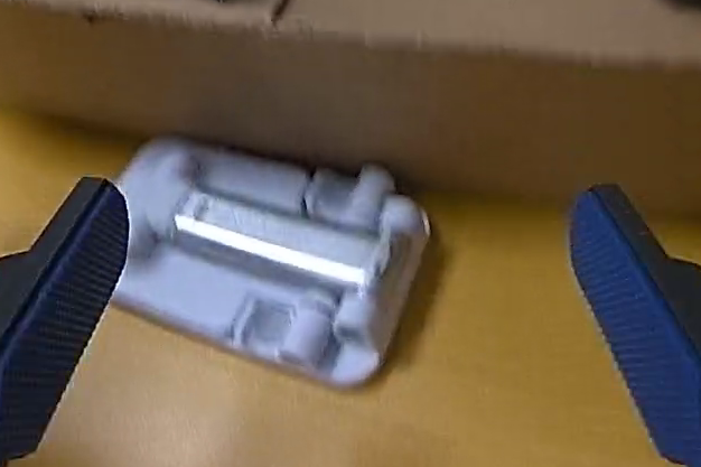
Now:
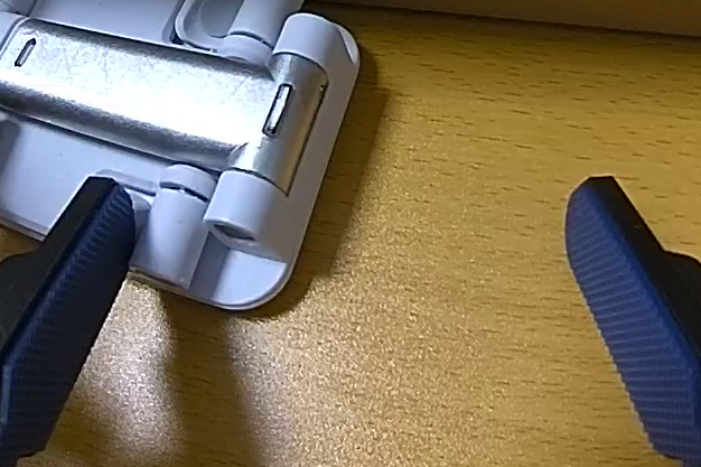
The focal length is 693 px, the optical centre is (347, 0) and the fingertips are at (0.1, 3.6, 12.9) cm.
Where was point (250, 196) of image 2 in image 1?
[361, 312]
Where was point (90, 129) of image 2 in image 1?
[249, 266]
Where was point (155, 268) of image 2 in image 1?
[293, 356]
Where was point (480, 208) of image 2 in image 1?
[520, 326]
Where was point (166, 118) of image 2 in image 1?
[304, 261]
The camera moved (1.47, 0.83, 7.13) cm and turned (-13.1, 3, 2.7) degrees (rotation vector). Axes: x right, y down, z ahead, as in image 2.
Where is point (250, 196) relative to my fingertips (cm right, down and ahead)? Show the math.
Match in image 1: (361, 312)
Lens distortion: too large to triangulate
Depth: about 10.9 cm
Right of the camera = (x - centre x) * depth / focal length = (250 - 347) * 10.9 / 693 = -1.5 cm
Down from the camera = (y - centre y) * depth / focal length = (196 - 0) * 10.9 / 693 = 3.1 cm
From the fingertips = (right, down, depth) - fingertips = (-1.5, 3.1, 10.9) - (0.1, 3.6, 12.9) = (-1.6, -0.5, -2.0) cm
Would closing now pinch that exact spot? yes
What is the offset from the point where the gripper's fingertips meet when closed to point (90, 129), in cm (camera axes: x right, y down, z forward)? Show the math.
Match in image 1: (249, 266)
Lens distortion: too large to triangulate
Depth: about 12.5 cm
Right of the camera: about -4.9 cm
Down from the camera: about 2.5 cm
From the fingertips = (right, down, depth) - fingertips = (-4.9, 2.5, 12.5) - (0.1, 3.6, 12.9) = (-5.0, -1.1, -0.4) cm
Would closing now pinch that exact spot? no
